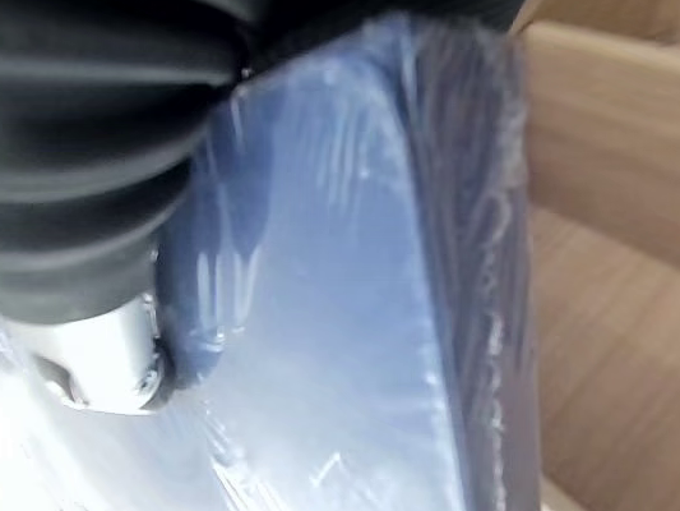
Compute the depth of the spot at pixel <93, 392> in camera coordinates. (Unit: cm)
Answer: 9.3 centimetres
Distance from camera to the spot at pixel <32, 254>: does it exceed 3 centimetres? (yes/no)
Answer: Yes
If I drew a straight line from the spot at pixel <180, 231> to the spot at pixel <290, 100>, how long would it be? (Unit: cm)
Answer: 3.9 centimetres
Is the spot at pixel <109, 252> or is the spot at pixel <472, 285> the farther one from the camera?
Answer: The spot at pixel <472, 285>
Give the depth of the spot at pixel <269, 309> relative to the camera. (Unit: cm)
Answer: 8.0 centimetres
From the camera's point of view, is the spot at pixel <180, 231> more than 4 centimetres away? (yes/no)
Answer: Yes
